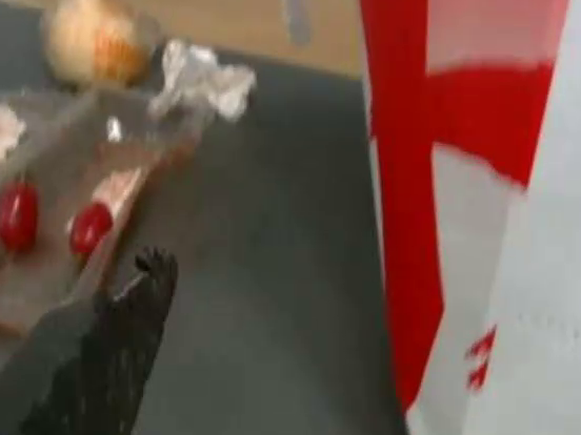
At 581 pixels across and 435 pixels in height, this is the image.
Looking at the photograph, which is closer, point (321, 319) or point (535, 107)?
point (535, 107)

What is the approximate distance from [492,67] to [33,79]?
1.495 ft

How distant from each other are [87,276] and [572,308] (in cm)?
24.9

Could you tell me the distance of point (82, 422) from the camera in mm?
94

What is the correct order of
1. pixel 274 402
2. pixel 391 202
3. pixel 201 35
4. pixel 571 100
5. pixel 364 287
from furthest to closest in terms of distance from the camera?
pixel 201 35
pixel 364 287
pixel 274 402
pixel 391 202
pixel 571 100

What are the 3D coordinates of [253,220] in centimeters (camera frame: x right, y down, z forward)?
(-2.6, 0.2, 38.0)

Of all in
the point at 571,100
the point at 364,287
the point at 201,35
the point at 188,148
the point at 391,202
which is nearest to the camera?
the point at 571,100

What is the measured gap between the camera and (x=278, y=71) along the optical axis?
54.4 centimetres

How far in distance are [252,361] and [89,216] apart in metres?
0.12

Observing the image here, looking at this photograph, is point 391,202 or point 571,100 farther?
point 391,202

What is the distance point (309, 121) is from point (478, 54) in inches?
12.56

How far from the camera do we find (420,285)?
0.21 m

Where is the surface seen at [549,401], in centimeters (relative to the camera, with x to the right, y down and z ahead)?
(9.9, 5.3, 18.3)

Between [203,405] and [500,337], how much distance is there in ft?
0.52

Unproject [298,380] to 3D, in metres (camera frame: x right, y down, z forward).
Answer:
(0.005, 0.069, 0.285)

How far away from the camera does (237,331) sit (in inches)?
12.12

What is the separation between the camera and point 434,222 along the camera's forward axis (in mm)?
197

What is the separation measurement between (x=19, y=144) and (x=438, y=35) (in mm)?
342

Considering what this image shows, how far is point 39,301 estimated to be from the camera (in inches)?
12.30

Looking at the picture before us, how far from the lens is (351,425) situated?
0.27 meters

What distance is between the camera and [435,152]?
0.19 metres

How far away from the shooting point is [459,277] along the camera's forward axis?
0.624 ft

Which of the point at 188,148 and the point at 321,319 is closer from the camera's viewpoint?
the point at 321,319
